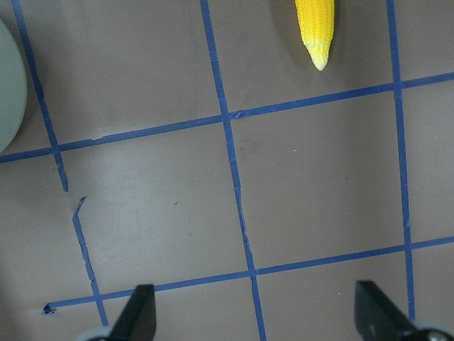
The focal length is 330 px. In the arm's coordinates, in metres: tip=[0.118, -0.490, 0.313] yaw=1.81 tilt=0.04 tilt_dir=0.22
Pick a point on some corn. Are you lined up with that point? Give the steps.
Corn: pixel (316, 13)
Spot straight below the gripper: (238, 180)
Gap right in the image ~ 0.093 m
Gap up in the image ~ 0.205 m
Image right, in the arm's axes = (cos(yaw), sin(yaw)) = (cos(1.81), sin(1.81)) = (-0.237, 0.972)
Image up, in the arm's axes = (-sin(yaw), cos(yaw)) = (-0.972, -0.237)
Move = gap right * image right + gap up * image up = 0.093 * (-0.237, 0.972) + 0.205 * (-0.972, -0.237) = (-0.221, 0.042) m
Target = tip + move = (0.118, -0.490) + (-0.221, 0.042) = (-0.103, -0.448) m
Distance to move = sqrt((-0.221)**2 + 0.042**2) = 0.225 m
Lined up (within 0.02 m)? 0.225 >= 0.02, so no
